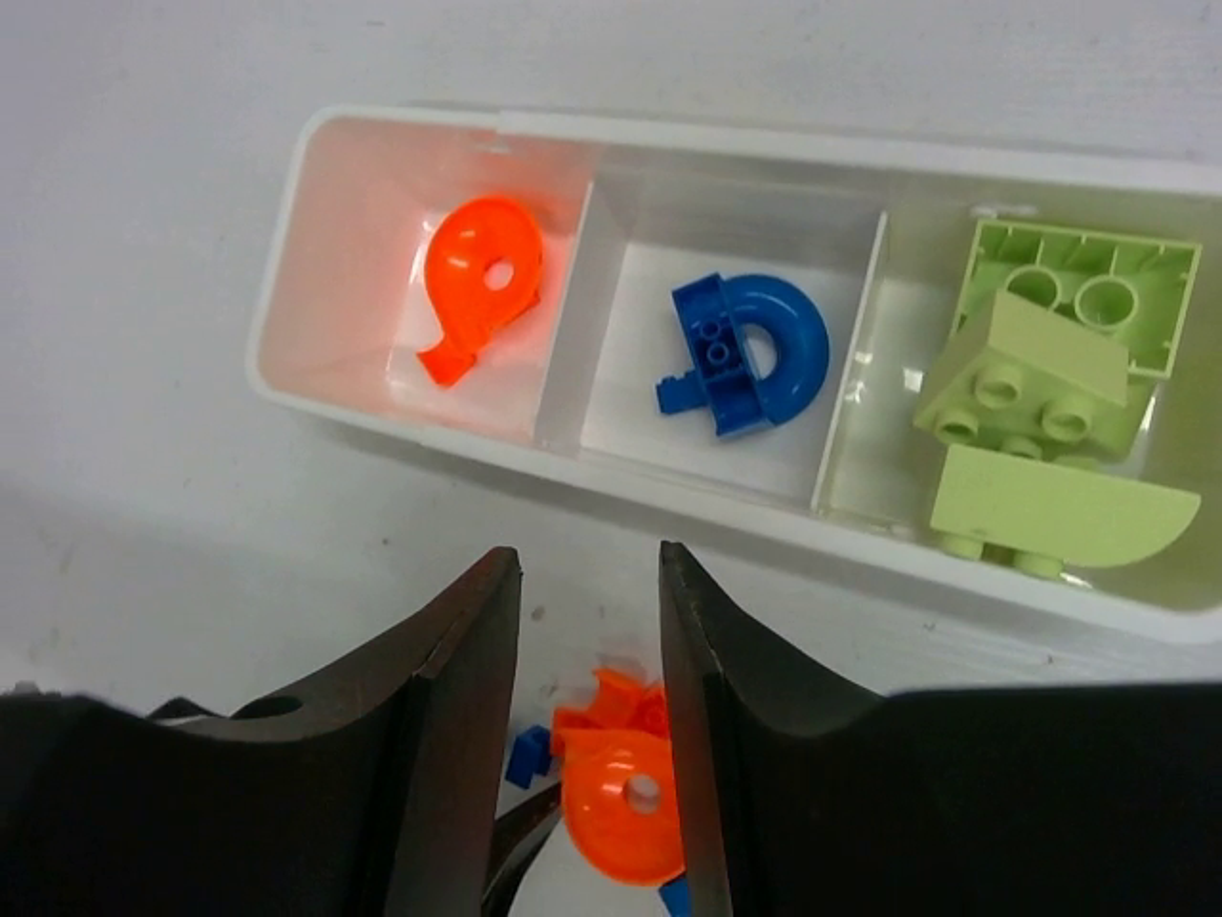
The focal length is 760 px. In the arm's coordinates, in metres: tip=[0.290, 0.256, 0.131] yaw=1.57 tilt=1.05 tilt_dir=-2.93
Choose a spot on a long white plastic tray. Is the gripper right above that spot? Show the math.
Long white plastic tray: pixel (669, 493)
Spot straight below the gripper: (715, 563)
Gap right in the picture ≈ 0.004 m
Gap up in the picture ≈ 0.017 m
Picture right, in the arm's axes = (cos(yaw), sin(yaw)) = (cos(1.57), sin(1.57)) = (0.001, 1.000)
Picture up, in the arm's axes = (-sin(yaw), cos(yaw)) = (-1.000, 0.001)
Move = gap right · picture right + gap up · picture up = 0.004 · (0.001, 1.000) + 0.017 · (-1.000, 0.001) = (-0.017, 0.004) m
Goal = tip + move = (0.290, 0.256) + (-0.017, 0.004) = (0.273, 0.260) m
Length of the move = √((-0.017)² + 0.004²) = 0.017 m
Lined up (within 0.02 m)? 0.017 < 0.02, so yes
